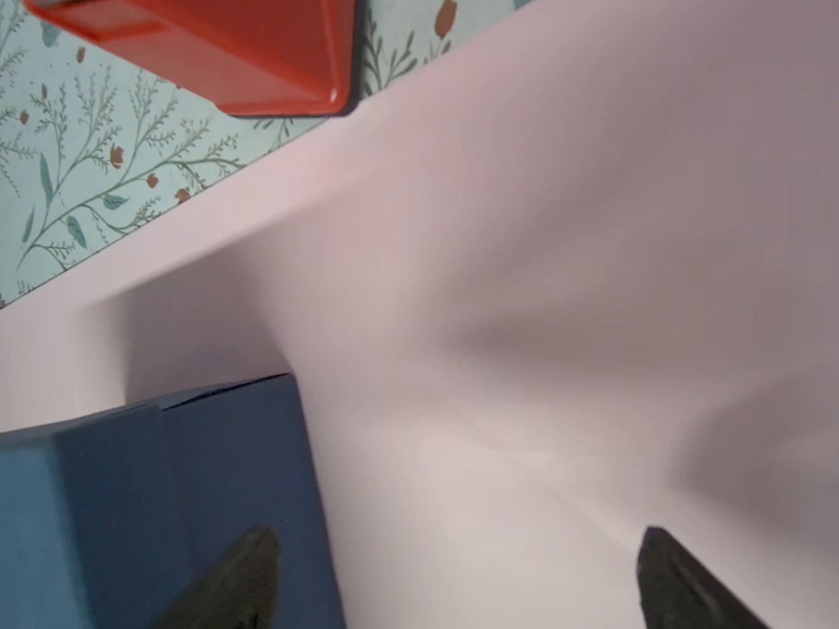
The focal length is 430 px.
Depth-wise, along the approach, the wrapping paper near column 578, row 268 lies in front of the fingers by 4.9 centimetres.
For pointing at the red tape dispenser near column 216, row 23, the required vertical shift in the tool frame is up.
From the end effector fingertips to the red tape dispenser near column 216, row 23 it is 13.0 centimetres.
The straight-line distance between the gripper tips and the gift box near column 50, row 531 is 9.1 centimetres.
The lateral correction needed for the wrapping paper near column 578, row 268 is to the right.
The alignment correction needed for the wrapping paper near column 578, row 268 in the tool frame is 3.3 centimetres right and 4.5 centimetres up.
